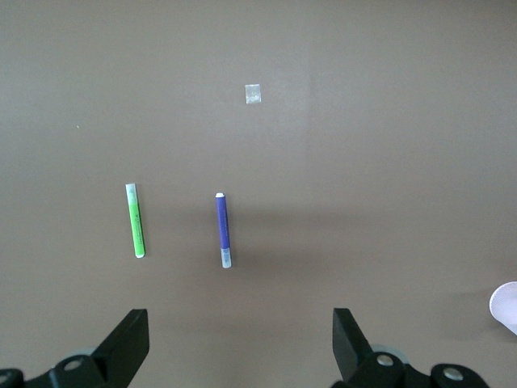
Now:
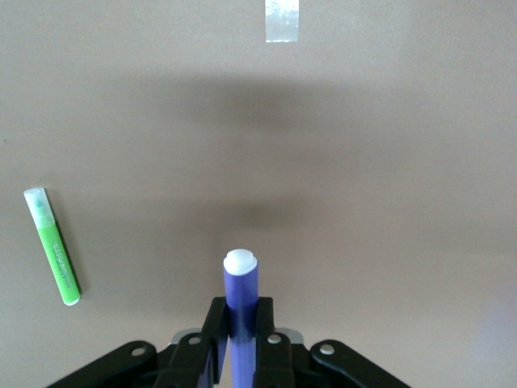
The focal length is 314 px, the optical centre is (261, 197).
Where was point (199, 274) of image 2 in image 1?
[216, 233]
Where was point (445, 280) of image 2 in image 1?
[362, 229]
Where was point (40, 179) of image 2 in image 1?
[134, 178]
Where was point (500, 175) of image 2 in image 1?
[373, 161]
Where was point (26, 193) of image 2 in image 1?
[126, 185]
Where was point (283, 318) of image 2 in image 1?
[268, 264]
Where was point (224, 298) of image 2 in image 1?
on the gripper
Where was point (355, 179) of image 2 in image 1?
[297, 168]
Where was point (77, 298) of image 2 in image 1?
[143, 253]
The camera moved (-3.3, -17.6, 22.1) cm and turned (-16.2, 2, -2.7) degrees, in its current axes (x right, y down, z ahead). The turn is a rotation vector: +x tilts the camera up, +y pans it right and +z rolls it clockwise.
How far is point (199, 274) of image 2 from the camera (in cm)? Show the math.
Match in image 1: (216, 233)
Lens distortion: small
Without the rotation = (216, 233) rotated by (16.2, -2, 2.7) degrees = (205, 141)
Shift in y = 141 - 274 = -133 px
Pixels from centre = 141 - 197 = -56 px
Depth = (focal length * move down - pixels from centre * move ahead) / shift = (314 * (-17.6) - (-56) * 22.1) / (-133) = (-5526.4 - (-1237.6)) / (-133) = -4288.8 / (-133) = 32.2 cm
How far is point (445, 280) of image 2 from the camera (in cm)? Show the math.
Match in image 1: (362, 229)
Lens distortion: small
Without the rotation = (362, 229) rotated by (16.2, -2, 2.7) degrees = (351, 144)
Shift in y = 144 - 280 = -136 px
Pixels from centre = 144 - 197 = -53 px
Depth = (focal length * move down - pixels from centre * move ahead) / shift = (314 * (-17.6) - (-53) * 22.1) / (-136) = (-5526.4 - (-1171.3)) / (-136) = -4355.1 / (-136) = 32.0 cm
